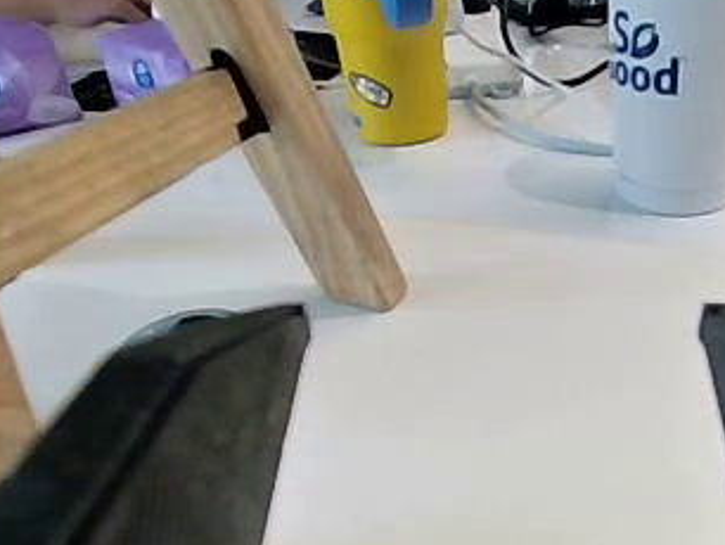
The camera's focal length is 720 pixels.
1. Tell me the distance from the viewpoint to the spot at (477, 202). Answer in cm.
Approx. 41.6 centimetres
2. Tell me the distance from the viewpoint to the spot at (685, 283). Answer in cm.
Approx. 31.1 centimetres
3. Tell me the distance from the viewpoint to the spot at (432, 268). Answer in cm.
Approx. 35.5 centimetres
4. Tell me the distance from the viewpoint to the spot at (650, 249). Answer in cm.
Approx. 34.1 centimetres
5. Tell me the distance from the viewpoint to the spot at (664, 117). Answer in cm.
Approx. 34.3 centimetres
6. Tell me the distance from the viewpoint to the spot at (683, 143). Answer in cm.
Approx. 34.6 centimetres
